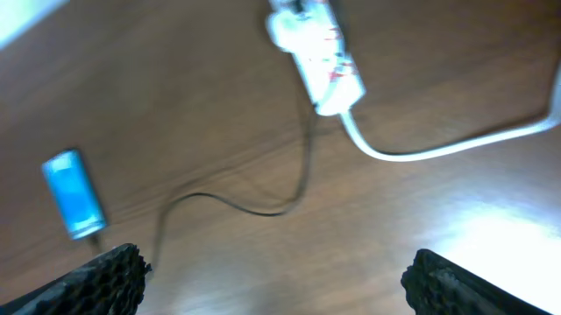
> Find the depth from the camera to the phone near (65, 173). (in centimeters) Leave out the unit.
52.2
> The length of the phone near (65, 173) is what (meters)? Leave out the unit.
0.160
